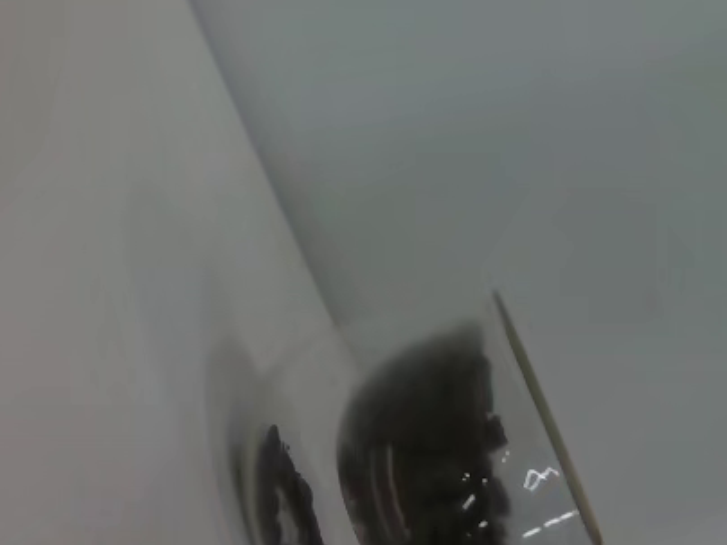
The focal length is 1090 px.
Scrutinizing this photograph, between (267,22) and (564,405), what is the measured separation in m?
0.261

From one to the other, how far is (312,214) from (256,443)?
9.88 inches

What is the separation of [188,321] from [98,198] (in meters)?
0.050

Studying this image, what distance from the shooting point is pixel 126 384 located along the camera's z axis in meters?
0.228

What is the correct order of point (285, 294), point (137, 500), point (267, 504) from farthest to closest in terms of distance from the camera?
point (285, 294)
point (267, 504)
point (137, 500)

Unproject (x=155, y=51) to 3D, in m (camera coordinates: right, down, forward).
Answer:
(-0.073, -0.078, 0.380)

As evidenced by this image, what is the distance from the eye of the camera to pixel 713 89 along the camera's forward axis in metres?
0.524

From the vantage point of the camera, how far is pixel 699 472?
2.051 feet

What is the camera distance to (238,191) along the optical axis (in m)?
0.437

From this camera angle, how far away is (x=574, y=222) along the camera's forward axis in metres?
0.552

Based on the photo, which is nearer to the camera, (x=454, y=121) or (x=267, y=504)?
(x=267, y=504)

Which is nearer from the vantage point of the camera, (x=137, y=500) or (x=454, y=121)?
(x=137, y=500)

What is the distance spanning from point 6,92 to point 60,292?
4.5 cm

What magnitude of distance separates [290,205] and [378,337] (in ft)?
0.286

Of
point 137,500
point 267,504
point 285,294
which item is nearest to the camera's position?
point 137,500

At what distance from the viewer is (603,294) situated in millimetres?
571

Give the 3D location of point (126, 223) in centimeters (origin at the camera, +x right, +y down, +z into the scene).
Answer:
(-5.9, -1.2, 26.9)

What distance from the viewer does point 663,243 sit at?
1.841 feet

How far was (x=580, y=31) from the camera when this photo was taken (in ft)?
1.659

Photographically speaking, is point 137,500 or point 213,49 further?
point 213,49

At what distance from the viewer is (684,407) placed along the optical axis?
606mm

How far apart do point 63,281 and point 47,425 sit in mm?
39

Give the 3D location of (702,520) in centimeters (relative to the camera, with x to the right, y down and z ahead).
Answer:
(18.9, 13.9, 63.9)
